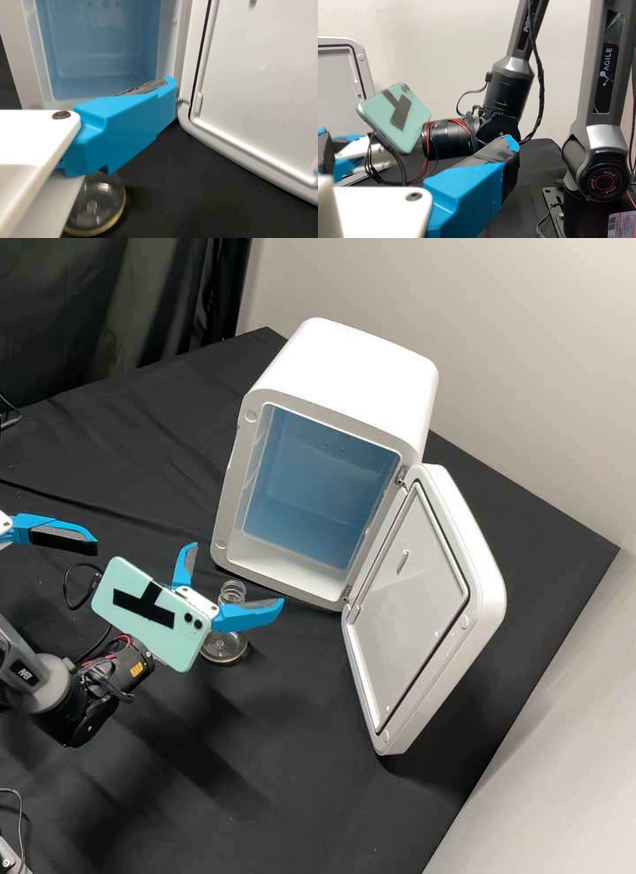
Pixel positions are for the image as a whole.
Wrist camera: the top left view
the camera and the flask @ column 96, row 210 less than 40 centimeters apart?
Yes.
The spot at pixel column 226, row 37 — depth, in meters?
0.300 meters.
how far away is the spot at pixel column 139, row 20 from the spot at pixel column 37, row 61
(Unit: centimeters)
26.2 centimeters.
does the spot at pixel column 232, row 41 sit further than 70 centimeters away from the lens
No.
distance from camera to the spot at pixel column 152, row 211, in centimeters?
27.0 centimeters.
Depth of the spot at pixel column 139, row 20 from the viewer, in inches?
19.3 inches.
